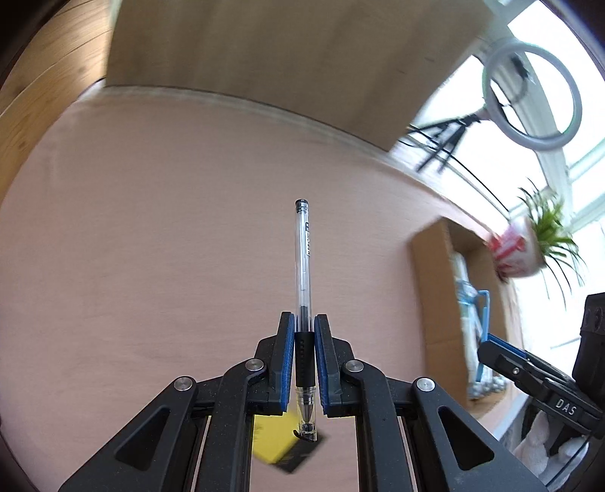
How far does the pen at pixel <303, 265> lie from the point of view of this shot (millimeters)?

128 millimeters.

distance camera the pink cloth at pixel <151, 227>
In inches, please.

6.8 inches.

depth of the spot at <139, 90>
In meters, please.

0.219 meters.

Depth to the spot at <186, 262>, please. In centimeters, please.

17.7 centimeters.

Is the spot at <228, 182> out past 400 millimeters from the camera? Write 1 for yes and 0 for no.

0

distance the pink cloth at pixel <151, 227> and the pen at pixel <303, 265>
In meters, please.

0.143 meters.

